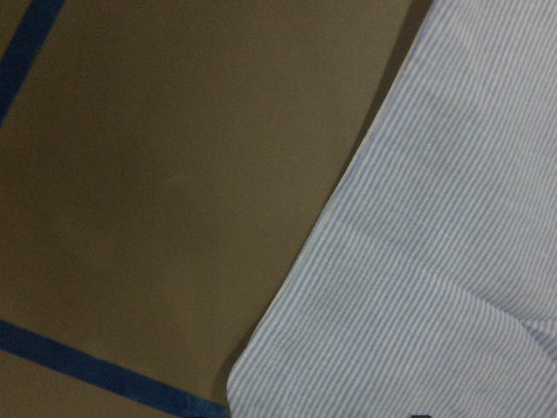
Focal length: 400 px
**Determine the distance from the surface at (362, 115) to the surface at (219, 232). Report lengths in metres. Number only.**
0.073

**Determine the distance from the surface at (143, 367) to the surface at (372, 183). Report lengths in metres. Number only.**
0.112

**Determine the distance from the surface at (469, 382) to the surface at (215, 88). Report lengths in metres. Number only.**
0.157

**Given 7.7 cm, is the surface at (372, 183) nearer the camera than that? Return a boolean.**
false

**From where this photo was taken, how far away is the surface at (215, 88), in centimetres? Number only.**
15.3

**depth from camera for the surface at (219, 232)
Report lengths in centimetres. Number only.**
15.4

